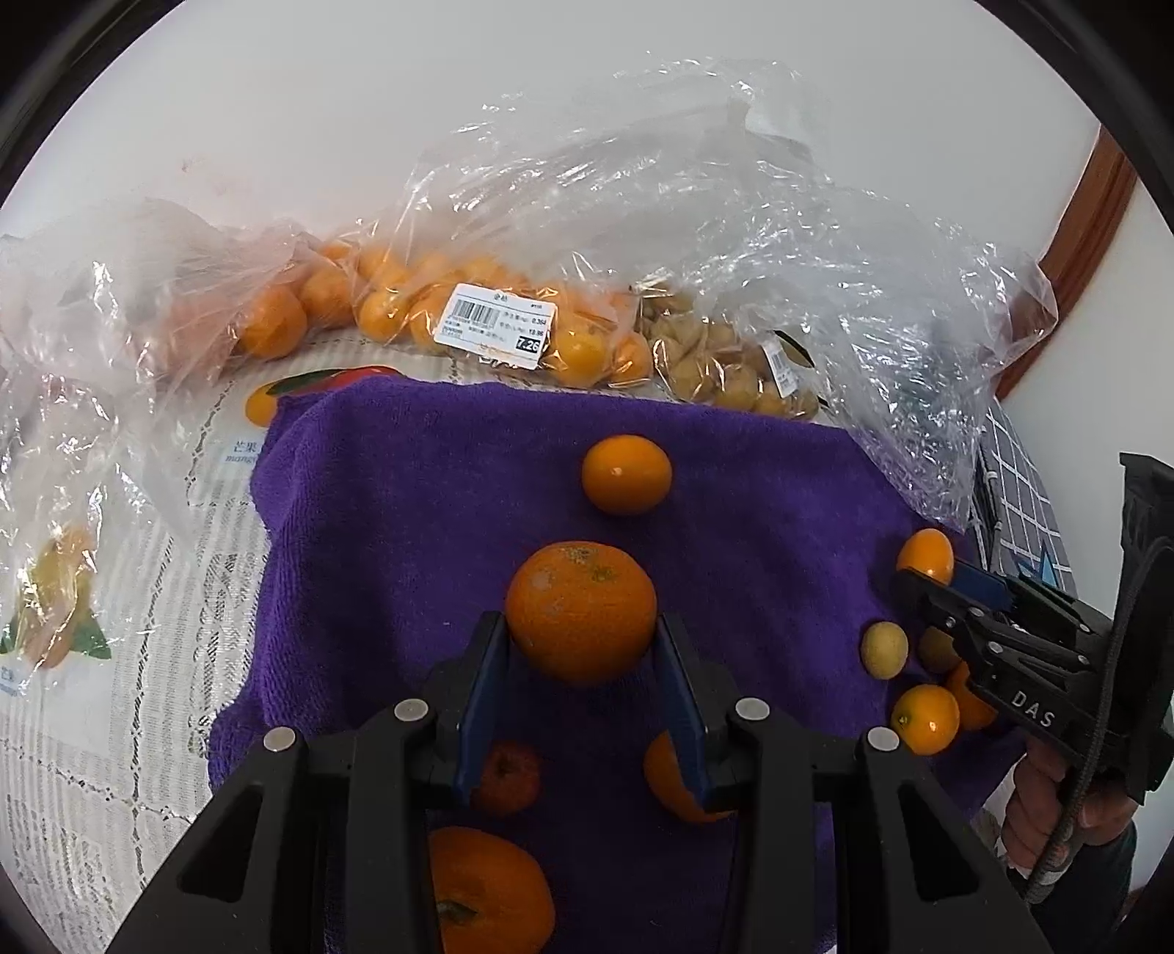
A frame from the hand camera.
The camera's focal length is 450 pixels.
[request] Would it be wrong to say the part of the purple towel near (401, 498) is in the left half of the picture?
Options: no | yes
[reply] no
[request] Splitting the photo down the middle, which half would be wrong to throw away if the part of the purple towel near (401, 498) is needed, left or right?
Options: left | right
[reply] left
